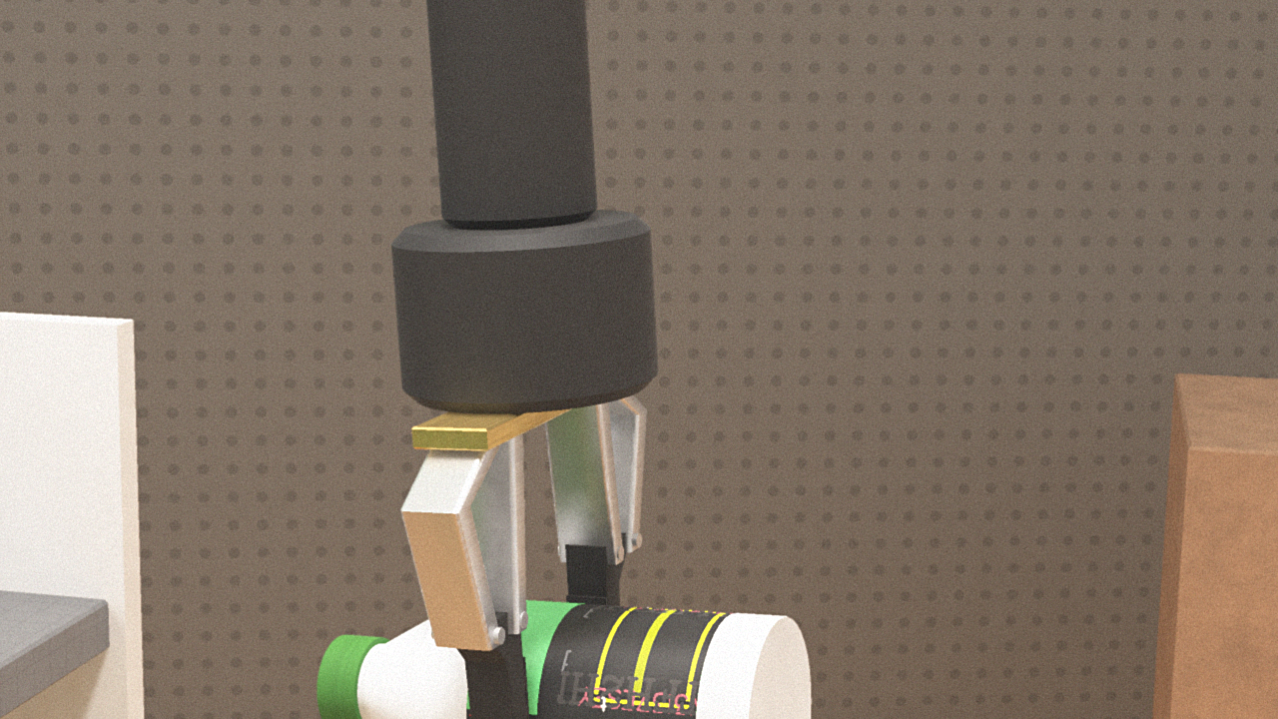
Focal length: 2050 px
Please tell me the depth of the surface at (x=380, y=400) as seen from the camera.
=> about 10.3 ft
Work out how far the surface at (x=346, y=637) is from the surface at (x=726, y=339).
=> about 8.4 ft
Next: depth of the surface at (x=726, y=339) minus depth of the surface at (x=346, y=637).
=> about 8.3 ft
Camera distance of the surface at (x=536, y=487)?
=> about 10.4 ft
Estimate depth: the surface at (x=961, y=566).
=> about 10.8 ft
Depth order question: does the surface at (x=1121, y=311) come after the surface at (x=444, y=709) going away from the camera?
=> yes
I'm wondering how far the surface at (x=444, y=709) is from the surface at (x=1121, y=311).
=> about 9.1 ft
